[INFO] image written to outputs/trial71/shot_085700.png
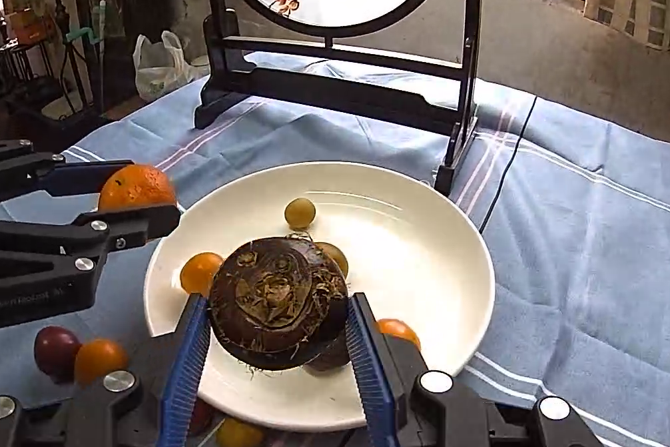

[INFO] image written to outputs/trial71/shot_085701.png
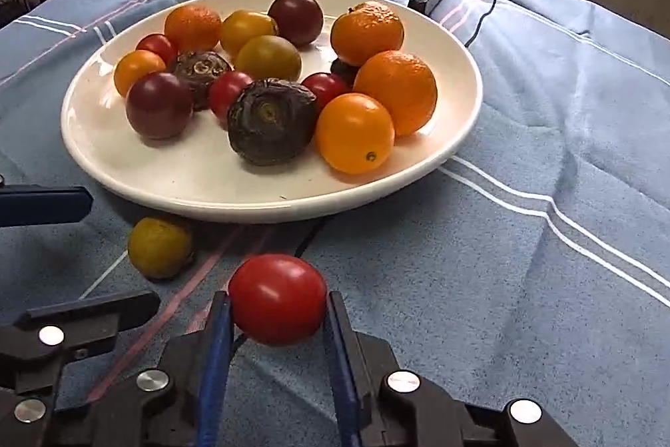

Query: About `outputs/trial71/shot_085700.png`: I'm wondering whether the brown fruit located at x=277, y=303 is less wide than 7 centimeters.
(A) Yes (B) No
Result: A
